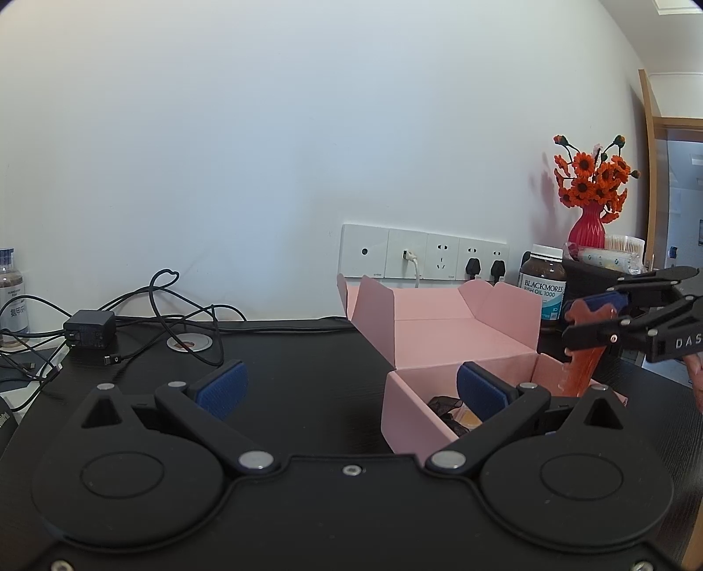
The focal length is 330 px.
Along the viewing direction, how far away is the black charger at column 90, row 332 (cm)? Depth: 28.7cm.
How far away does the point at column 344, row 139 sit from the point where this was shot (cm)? Its depth is about 51.2cm.
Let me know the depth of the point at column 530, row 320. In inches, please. The camera is 12.1in from the point at column 530, row 320.
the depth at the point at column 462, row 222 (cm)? The depth is 64.7cm.
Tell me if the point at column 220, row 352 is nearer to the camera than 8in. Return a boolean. false
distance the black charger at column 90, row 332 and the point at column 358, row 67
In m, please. Looks like 0.579m.
